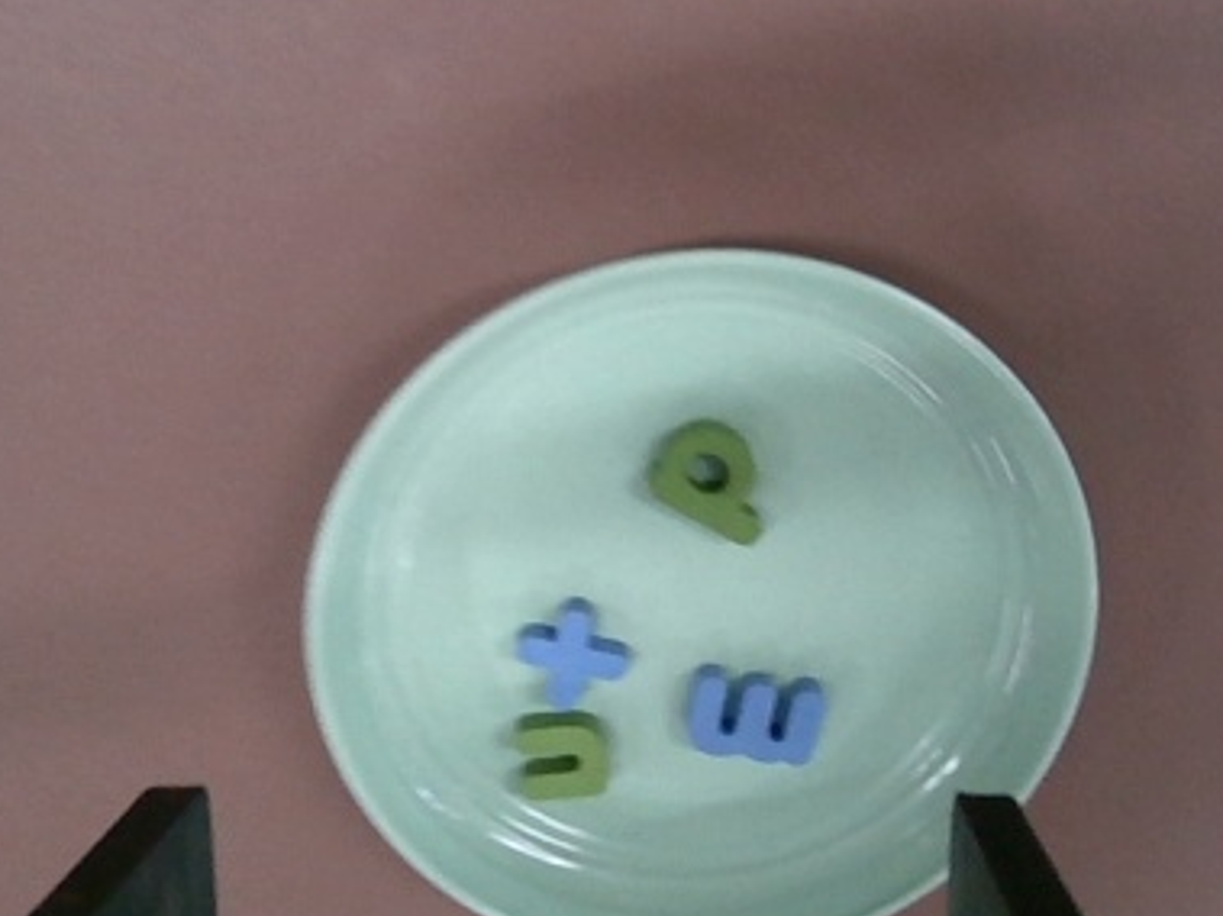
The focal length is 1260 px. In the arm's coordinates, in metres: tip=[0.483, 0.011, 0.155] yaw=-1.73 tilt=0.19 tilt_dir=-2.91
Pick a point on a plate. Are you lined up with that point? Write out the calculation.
Plate: at (918, 569)
Going straight down, the gripper lands at: (570, 466)
Error right in the image ≈ 0.093 m
Error up in the image ≈ -0.034 m
Image right, in the arm's axes = (cos(yaw), sin(yaw)) = (cos(-1.73), sin(-1.73)) = (-0.159, -0.987)
Image up, in the arm's axes = (-sin(yaw), cos(yaw)) = (0.987, -0.159)
Move = error right · image right + error up · image up = 0.093 · (-0.159, -0.987) + (-0.034) · (0.987, -0.159) = (-0.048, -0.086) m
Target = tip + move = (0.483, 0.011) + (-0.048, -0.086) = (0.435, -0.075) m
Distance to move = √((-0.048)² + (-0.086)²) = 0.098 m
Lined up (within 0.02 m)? 0.098 ≥ 0.02, so no
